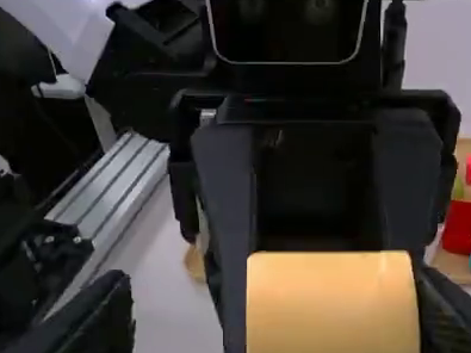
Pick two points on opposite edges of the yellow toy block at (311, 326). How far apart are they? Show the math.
Actual size ≈ 3.1 cm
Opposite edges: (246, 326), (419, 326)
Size in pixels = 419 − 246 = 173 px
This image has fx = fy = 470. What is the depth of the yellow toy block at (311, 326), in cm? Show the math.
Depth = focal length × actual size / size in pixels = 470 × 3.1 / 173 = 8.4 cm
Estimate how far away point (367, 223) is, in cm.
14.3
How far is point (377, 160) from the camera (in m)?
0.135
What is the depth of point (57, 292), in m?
0.492
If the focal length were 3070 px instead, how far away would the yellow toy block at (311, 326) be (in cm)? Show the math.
Depth = focal length × actual size / size in pixels = 3070 × 3.1 / 173 = 55.0 cm
